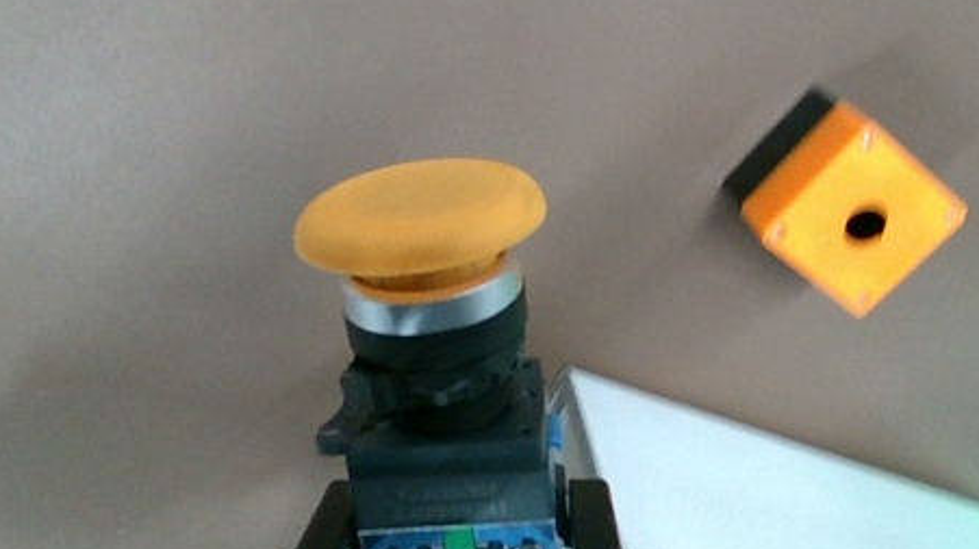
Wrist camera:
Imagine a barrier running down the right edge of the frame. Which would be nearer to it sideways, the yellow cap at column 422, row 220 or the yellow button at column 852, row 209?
the yellow button
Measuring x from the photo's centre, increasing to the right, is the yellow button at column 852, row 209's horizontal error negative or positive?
positive
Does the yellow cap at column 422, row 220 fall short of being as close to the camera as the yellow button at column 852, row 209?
no
